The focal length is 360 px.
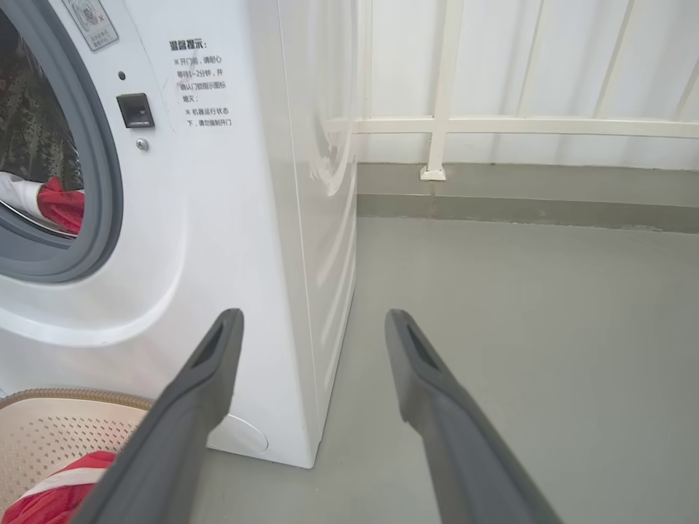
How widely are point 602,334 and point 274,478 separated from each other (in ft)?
1.92

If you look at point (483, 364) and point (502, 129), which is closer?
point (483, 364)

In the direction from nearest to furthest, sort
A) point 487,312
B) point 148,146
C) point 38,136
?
point 148,146 → point 38,136 → point 487,312

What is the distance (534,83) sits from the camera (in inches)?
36.28

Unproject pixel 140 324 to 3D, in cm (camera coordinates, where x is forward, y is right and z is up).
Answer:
(32.5, -20.5, -6.3)

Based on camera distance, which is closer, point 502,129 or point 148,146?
point 148,146

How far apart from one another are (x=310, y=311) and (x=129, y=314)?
0.18 meters

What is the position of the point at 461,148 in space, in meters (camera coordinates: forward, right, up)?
(1.093, 0.325, 0.334)

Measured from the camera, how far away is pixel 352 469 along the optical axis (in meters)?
0.46

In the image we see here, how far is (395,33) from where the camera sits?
86.0 centimetres

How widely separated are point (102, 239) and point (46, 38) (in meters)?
0.15

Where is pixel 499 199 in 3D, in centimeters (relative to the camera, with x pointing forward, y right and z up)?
(94.4, 37.2, 15.6)

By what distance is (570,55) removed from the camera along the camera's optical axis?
880 mm

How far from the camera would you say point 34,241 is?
0.36 meters

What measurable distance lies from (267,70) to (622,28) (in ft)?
3.29

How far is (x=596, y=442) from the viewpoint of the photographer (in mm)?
492

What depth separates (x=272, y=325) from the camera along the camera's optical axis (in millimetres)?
287

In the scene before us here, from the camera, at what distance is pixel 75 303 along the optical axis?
344mm

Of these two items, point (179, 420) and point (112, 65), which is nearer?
point (179, 420)

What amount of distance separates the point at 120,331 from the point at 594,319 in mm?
753

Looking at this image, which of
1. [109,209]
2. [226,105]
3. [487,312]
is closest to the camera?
[226,105]

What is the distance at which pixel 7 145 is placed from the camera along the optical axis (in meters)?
0.41

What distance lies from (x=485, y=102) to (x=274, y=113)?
89.9 centimetres
